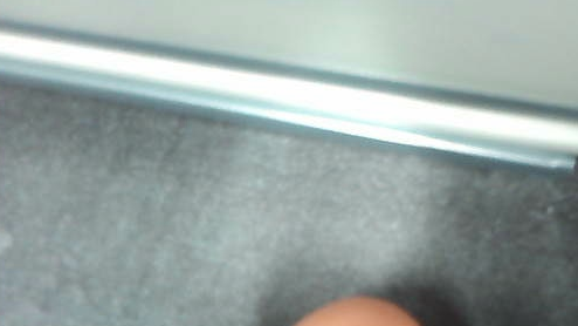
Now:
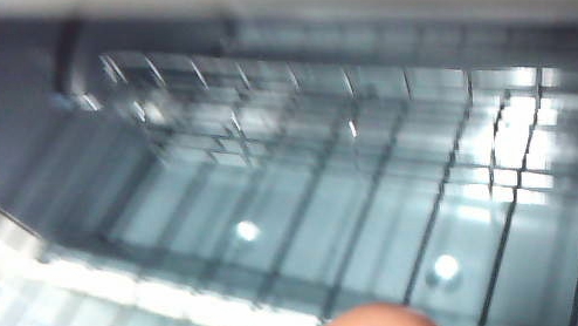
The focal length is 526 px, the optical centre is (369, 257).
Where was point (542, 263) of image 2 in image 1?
out of view
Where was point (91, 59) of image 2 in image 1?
out of view
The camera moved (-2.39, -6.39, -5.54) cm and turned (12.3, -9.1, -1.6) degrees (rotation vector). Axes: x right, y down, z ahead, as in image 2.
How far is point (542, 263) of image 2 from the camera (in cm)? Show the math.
In image 1: out of view, so can't triangulate
Depth ~ 21.3 cm
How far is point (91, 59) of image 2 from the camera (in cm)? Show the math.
In image 1: out of view, so can't triangulate
Depth ~ 25.8 cm
